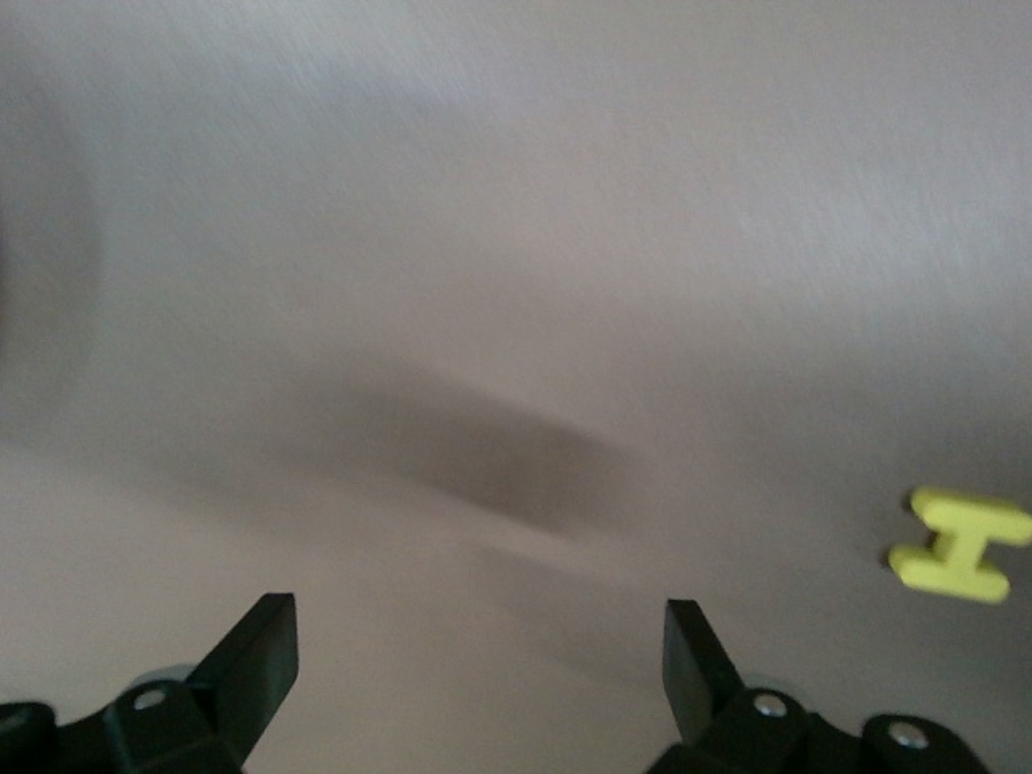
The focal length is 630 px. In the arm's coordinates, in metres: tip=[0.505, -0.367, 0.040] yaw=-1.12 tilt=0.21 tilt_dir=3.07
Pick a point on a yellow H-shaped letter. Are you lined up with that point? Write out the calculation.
Yellow H-shaped letter: at (965, 520)
Where the gripper would land: (504, 541)
Error right in the image ≈ 0.140 m
Error up in the image ≈ 0.016 m
Image right, in the arm's axes = (cos(yaw), sin(yaw)) = (cos(-1.12), sin(-1.12)) = (0.436, -0.900)
Image up, in the arm's axes = (-sin(yaw), cos(yaw)) = (0.900, 0.436)
Move = error right * image right + error up * image up = 0.140 * (0.436, -0.900) + 0.016 * (0.900, 0.436) = (0.075, -0.119) m
Goal = tip + move = (0.505, -0.367) + (0.075, -0.119) = (0.580, -0.486) m
Distance to move = sqrt(0.075^2 + (-0.119)^2) = 0.141 m
Lined up (within 0.02 m)? 0.141 >= 0.02, so no
